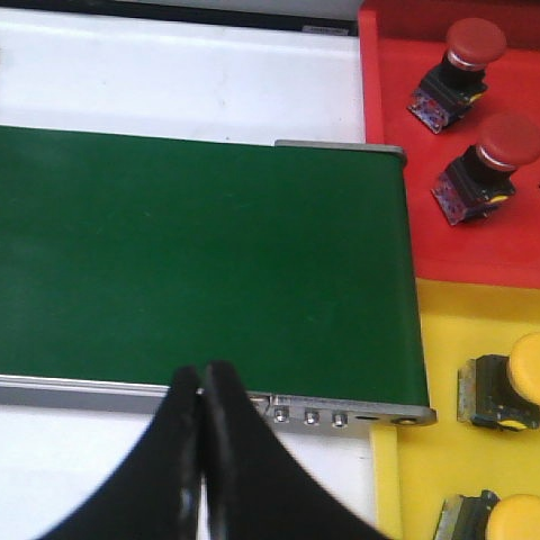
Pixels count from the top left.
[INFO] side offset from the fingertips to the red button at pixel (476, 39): 17 cm right
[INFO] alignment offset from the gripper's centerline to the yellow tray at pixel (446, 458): 14 cm right; 15 cm down
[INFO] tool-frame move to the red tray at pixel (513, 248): 21 cm right; 6 cm down; 26 cm forward
